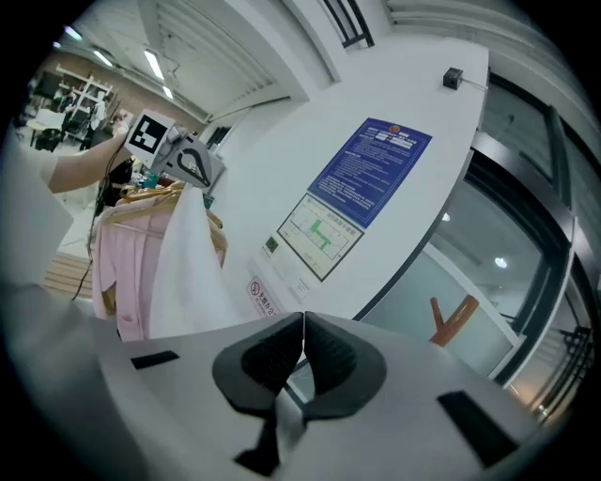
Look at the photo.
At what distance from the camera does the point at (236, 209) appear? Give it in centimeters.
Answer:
85.8cm.
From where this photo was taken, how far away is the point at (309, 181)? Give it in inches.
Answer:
22.9in.
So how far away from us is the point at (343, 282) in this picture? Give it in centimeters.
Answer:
42.7cm.
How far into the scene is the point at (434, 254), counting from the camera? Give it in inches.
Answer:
22.3in.
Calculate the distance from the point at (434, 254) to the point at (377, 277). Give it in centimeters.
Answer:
47.5cm.
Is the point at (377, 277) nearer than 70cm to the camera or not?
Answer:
Yes.
